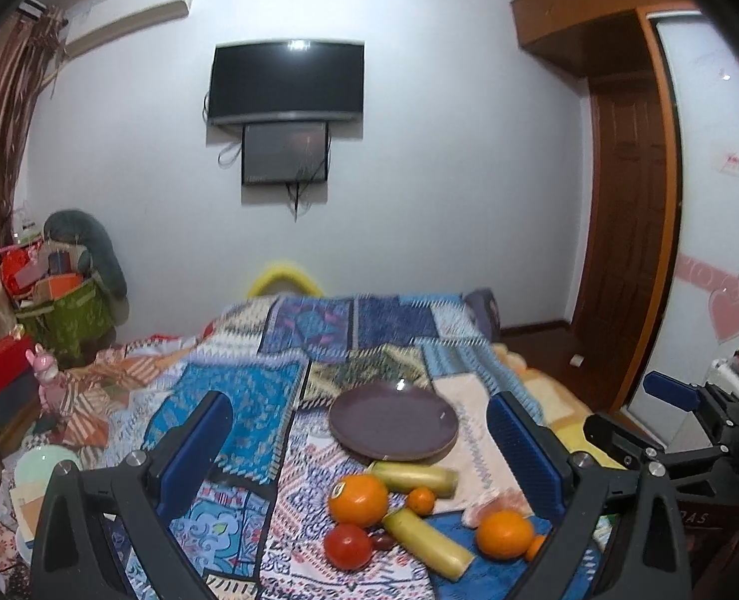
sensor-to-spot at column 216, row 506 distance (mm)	253
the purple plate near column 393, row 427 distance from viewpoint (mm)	425
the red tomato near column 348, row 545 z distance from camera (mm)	213
